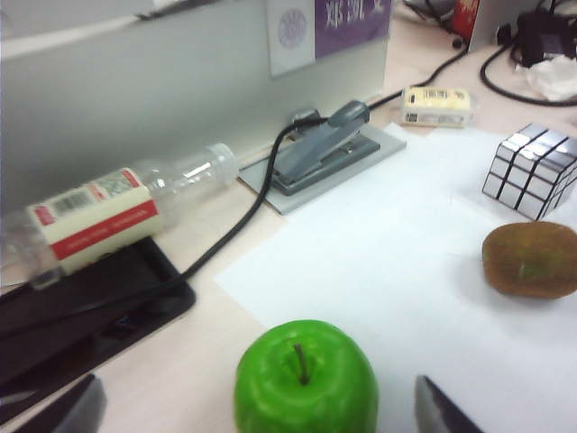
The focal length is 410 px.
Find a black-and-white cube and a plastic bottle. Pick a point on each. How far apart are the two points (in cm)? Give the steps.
Black-and-white cube: at (532, 178), depth ~ 36.1 cm
Plastic bottle: at (63, 234), depth ~ 31.4 cm
Gap in the image plane ~ 38.8 cm
Depth gap = 36.1 - 31.4 = 4.7 cm
Distance = sqrt(gap in the image plane**2 + depth gap**2) = sqrt(38.8**2 + 4.7**2) = 39.1 cm
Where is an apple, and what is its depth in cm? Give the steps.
Pixel: (307, 381)
Edge pixels: (236, 376), (374, 376)
Size in pixels = 374 - 236 = 138 px
True size ~ 7.3 cm
Distance from the camera = focal length * true size / size in pixels = 410 * 7.3 / 138 = 21.7 cm
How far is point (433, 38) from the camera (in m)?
0.728
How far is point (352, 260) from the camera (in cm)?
35.3
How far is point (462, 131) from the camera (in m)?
0.497
